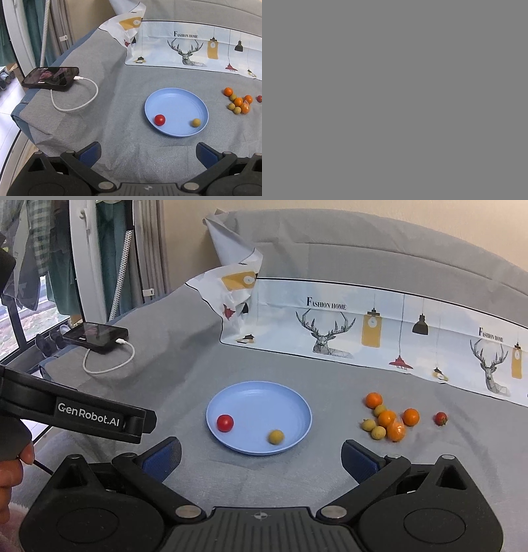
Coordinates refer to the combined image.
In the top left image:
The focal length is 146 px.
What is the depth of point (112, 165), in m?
0.327
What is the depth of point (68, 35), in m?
0.824
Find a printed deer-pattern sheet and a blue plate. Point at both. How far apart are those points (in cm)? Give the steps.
Printed deer-pattern sheet: pixel (212, 52), depth ~ 70.2 cm
Blue plate: pixel (185, 97), depth ~ 49.2 cm
Gap across the image ~ 34.8 cm
Depth gap = 70.2 - 49.2 = 21.0 cm
Total distance = sqrt(gap across the image**2 + depth gap**2) = sqrt(34.8**2 + 21.0**2) = 40.6 cm
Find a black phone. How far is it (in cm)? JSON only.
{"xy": [50, 78], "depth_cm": 27.8}
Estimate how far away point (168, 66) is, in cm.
64.7
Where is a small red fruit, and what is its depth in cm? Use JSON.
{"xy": [260, 99], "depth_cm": 50.2}
